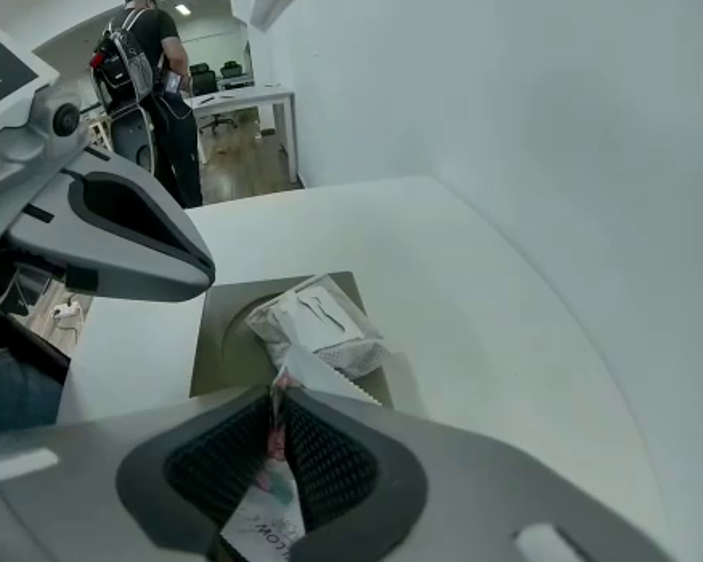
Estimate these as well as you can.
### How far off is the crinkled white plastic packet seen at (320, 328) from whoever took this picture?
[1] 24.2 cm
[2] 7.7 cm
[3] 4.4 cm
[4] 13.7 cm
4

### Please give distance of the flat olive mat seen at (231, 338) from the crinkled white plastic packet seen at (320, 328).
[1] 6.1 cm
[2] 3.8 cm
1

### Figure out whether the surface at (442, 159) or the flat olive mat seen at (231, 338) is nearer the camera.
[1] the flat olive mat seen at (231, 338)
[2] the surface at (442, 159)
1

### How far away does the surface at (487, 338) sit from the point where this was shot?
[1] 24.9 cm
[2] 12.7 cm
1

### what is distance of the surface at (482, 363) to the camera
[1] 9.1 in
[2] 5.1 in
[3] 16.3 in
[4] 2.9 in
1

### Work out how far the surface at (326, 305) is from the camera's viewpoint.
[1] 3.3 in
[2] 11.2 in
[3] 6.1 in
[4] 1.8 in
3

